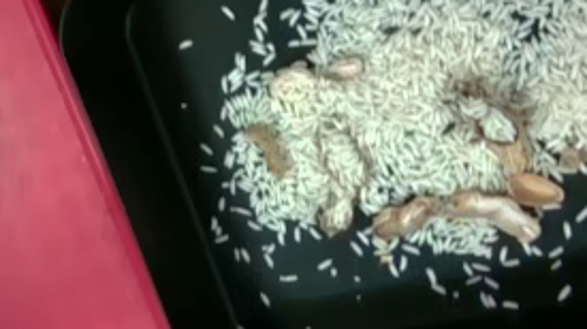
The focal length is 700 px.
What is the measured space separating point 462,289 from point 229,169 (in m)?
0.104

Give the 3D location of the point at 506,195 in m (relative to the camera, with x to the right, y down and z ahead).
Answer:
(0.078, 0.011, 0.273)

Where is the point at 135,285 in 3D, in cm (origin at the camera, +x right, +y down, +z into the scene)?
(-7.3, 5.6, 31.5)

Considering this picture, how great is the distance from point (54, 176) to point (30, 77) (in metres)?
0.046

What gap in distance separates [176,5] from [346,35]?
0.069 meters

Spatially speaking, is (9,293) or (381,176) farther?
(9,293)

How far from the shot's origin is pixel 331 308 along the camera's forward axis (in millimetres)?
302

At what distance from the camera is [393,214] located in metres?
0.283

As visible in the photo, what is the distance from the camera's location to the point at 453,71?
0.263 metres

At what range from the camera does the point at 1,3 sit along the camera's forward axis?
28.7 centimetres

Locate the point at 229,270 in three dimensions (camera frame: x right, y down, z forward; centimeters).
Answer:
(-2.9, 4.6, 30.5)

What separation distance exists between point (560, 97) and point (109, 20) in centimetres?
17.0

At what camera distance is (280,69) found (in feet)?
0.902

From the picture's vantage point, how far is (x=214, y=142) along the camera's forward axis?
0.948ft

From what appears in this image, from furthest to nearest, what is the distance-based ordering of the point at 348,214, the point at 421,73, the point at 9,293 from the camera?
the point at 9,293
the point at 348,214
the point at 421,73

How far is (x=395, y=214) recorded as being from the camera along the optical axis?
0.929 feet

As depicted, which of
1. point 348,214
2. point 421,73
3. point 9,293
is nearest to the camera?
point 421,73

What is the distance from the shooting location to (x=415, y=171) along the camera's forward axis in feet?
0.907

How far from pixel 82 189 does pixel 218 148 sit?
69 millimetres

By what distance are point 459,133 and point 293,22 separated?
0.245 feet

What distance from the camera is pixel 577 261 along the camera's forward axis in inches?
10.97

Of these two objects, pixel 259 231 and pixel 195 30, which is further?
pixel 259 231
